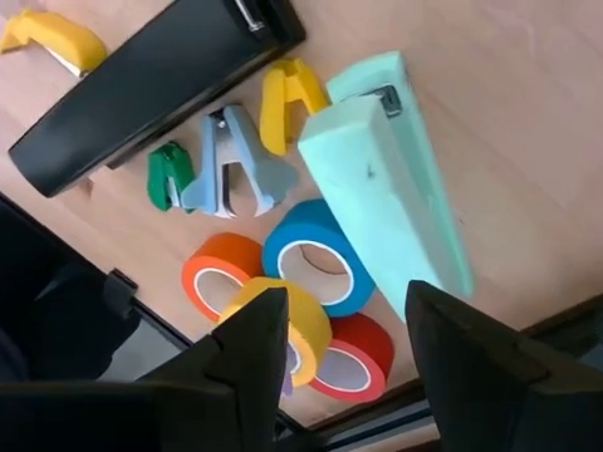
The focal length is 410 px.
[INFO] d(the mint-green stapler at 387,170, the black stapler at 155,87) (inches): 3.7
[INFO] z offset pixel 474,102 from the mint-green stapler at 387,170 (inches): 1.0
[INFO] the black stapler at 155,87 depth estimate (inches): 6.2
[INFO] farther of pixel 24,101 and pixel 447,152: pixel 24,101
